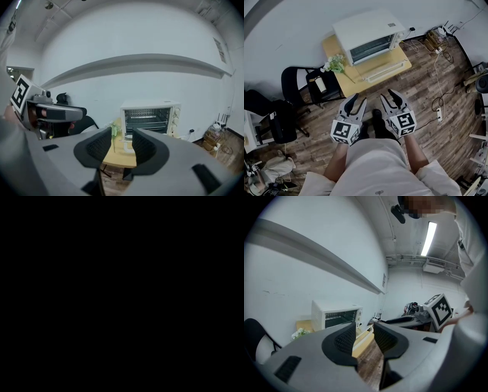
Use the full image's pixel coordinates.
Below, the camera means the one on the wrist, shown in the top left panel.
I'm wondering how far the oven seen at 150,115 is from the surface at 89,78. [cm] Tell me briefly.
96.7 centimeters or so.
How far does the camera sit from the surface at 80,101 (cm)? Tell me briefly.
It's roughly 95.0 centimeters from the lens.
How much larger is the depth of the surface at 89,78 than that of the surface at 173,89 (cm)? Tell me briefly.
That's about 16.3 centimeters.
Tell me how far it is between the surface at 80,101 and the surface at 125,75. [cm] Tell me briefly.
Looks like 83.5 centimeters.
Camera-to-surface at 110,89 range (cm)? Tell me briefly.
That's 85.0 centimeters.
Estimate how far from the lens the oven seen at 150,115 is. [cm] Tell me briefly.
Close to 63.5 centimeters.
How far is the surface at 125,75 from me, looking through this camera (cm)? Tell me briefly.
I'd estimate 79.5 centimeters.
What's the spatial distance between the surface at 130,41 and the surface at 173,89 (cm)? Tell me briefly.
Just about 81.3 centimeters.
